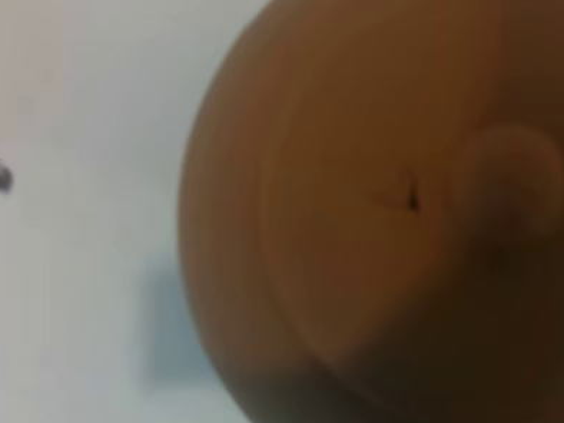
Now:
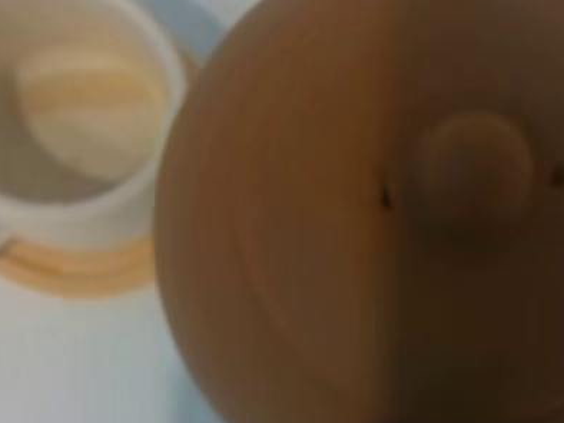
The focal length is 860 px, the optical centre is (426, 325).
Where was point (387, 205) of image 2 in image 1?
moved
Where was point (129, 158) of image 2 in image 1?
out of view
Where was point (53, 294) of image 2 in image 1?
out of view
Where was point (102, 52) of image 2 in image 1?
out of view
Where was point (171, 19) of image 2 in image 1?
out of view
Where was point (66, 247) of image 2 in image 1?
out of view
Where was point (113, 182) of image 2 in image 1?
out of view
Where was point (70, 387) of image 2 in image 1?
out of view
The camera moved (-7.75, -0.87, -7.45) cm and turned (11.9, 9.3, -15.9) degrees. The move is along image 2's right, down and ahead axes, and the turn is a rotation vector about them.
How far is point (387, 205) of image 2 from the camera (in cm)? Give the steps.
Match in image 1: it moved, so can't triangulate
Estimated depth ≈ 13.2 cm
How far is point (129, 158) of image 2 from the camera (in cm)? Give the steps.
Match in image 1: out of view, so can't triangulate
Estimated depth ≈ 21.9 cm
